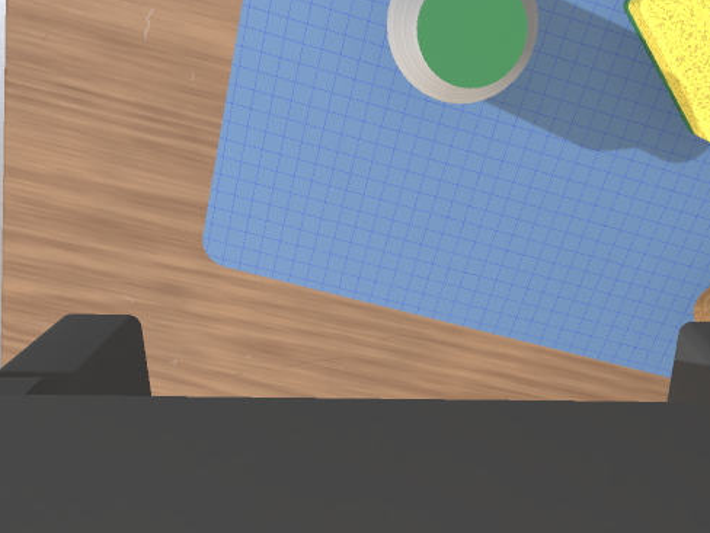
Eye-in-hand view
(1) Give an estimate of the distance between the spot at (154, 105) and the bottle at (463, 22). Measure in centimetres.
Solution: 16.7 cm
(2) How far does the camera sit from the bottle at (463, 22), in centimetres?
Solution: 18.1 cm
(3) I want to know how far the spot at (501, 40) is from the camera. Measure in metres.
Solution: 0.182 m
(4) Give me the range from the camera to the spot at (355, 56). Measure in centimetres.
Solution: 28.7 cm
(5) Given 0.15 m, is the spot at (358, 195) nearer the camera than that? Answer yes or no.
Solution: no
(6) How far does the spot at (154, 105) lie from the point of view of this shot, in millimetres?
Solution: 302 mm
